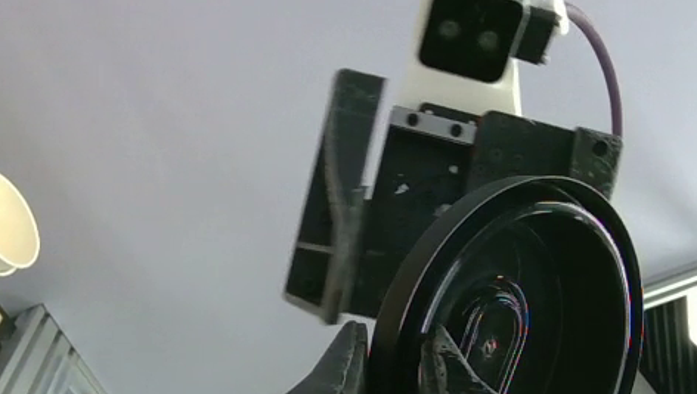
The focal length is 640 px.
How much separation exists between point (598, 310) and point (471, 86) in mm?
155

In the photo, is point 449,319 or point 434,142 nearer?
point 449,319

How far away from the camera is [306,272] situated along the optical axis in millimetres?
266

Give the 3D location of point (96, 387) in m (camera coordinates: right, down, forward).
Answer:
(-0.345, 0.262, 0.879)

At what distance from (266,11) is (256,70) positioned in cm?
6.5

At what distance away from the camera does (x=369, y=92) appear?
0.27m

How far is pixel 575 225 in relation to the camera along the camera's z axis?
0.490 ft

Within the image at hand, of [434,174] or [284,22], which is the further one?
[284,22]

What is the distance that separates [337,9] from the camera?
0.72 m

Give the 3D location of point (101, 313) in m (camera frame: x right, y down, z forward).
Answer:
(-0.323, 0.154, 0.848)

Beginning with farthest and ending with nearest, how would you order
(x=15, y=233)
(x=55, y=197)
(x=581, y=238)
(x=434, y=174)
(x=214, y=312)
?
(x=214, y=312) → (x=55, y=197) → (x=15, y=233) → (x=434, y=174) → (x=581, y=238)

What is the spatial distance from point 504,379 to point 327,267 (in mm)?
114

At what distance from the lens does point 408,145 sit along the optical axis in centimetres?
29.0

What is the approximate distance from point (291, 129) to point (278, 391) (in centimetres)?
40.2

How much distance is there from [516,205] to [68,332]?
2.767ft

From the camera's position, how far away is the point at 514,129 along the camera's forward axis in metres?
0.28

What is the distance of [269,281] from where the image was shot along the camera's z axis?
852mm

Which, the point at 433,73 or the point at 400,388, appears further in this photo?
the point at 433,73

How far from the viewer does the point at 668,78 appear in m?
0.79

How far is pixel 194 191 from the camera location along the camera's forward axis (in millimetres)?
790

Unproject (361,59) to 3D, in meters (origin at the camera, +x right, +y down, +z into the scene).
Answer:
(0.016, -0.155, 0.744)

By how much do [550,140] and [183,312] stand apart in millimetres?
684

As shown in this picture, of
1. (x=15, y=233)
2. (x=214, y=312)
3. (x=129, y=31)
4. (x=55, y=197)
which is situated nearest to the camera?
(x=15, y=233)
